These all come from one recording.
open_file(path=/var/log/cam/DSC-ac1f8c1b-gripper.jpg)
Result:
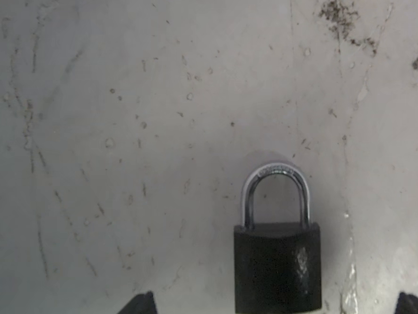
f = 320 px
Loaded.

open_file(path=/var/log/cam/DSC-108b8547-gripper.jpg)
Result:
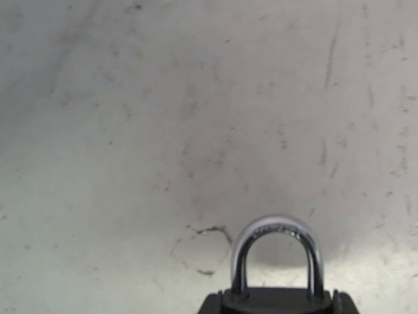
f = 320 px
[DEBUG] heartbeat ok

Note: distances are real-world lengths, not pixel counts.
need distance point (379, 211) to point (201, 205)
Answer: About 2.7 inches
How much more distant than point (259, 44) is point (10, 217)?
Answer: About 1.5 inches
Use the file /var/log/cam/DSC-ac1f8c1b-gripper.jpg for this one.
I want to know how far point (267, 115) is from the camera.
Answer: About 4.8 inches
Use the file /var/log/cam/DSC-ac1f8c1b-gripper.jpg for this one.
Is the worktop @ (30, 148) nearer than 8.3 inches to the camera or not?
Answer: Yes
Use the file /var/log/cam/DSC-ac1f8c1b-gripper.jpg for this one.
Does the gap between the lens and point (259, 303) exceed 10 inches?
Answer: No
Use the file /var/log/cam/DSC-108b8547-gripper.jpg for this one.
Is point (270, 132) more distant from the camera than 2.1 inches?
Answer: Yes
